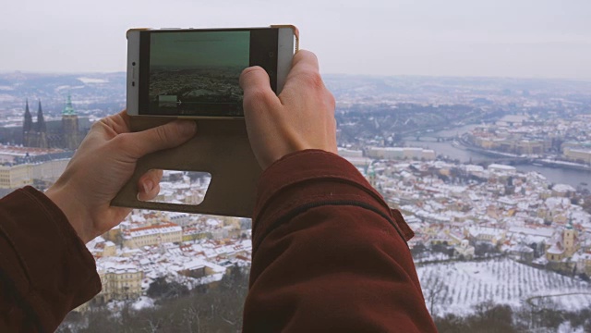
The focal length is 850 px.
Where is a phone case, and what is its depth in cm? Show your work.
Position in the image: (205, 156)
Edges: (113, 204), (297, 49)
Size in the image = √((297 − 113)² + (204 − 49)²) = 241 px
Actual size ≈ 20.6 cm
Depth = focal length × actual size / size in the image = 850 × 20.6 / 241 = 72.7 cm
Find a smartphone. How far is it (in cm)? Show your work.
Position in the image: (202, 68)
Edges: (128, 83), (296, 50)
Size in the image = √((296 − 128)² + (83 − 50)²) = 171 px
Actual size ≈ 14.7 cm
Depth = focal length × actual size / size in the image = 850 × 14.7 / 171 = 73.1 cm
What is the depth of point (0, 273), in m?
0.653
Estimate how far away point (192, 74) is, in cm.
73.6
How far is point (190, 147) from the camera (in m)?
0.737
